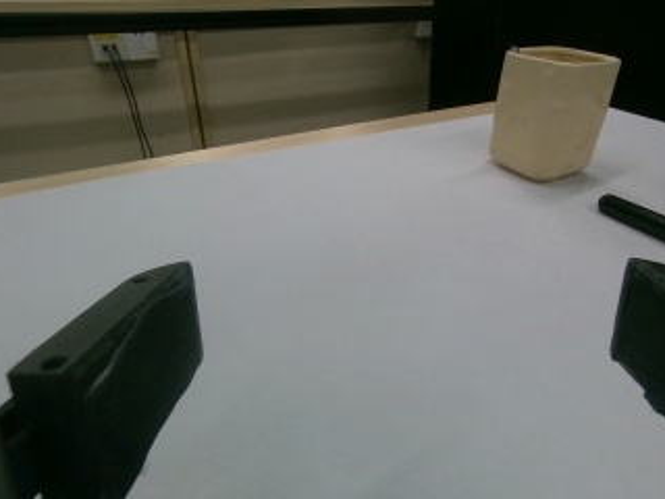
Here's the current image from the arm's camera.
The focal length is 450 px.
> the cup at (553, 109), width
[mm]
100mm
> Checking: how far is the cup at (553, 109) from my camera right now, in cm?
38.8cm
